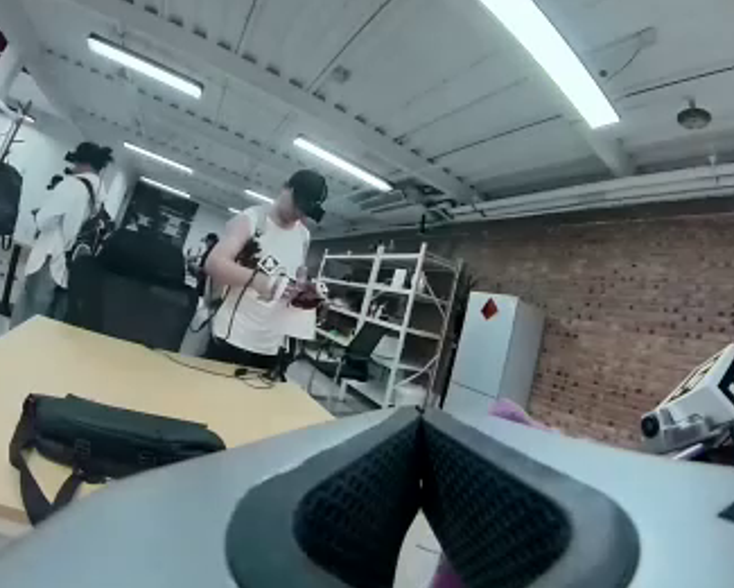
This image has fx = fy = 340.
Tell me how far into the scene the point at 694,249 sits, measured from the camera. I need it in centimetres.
Around 193.9 cm.
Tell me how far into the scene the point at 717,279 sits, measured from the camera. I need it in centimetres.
Around 177.1 cm.
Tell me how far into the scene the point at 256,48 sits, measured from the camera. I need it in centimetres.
Around 242.3 cm.
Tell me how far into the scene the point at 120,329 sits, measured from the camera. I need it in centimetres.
Around 122.0 cm.
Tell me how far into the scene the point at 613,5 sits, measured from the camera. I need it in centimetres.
Around 110.0 cm.
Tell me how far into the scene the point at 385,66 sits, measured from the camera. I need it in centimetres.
Around 227.9 cm.
